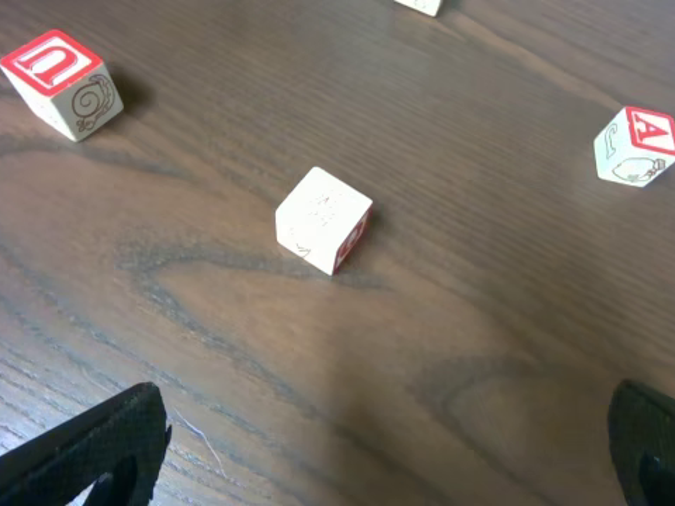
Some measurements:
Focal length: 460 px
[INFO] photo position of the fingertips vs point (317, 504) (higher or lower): higher
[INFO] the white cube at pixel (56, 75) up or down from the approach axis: up
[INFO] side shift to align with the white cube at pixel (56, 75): 140 millimeters left
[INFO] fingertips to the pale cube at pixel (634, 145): 217 millimeters
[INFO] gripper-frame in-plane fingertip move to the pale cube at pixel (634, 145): 133 millimeters right, 23 millimeters up
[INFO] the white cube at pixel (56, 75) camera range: 194 millimeters
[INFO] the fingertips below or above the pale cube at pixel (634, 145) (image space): below
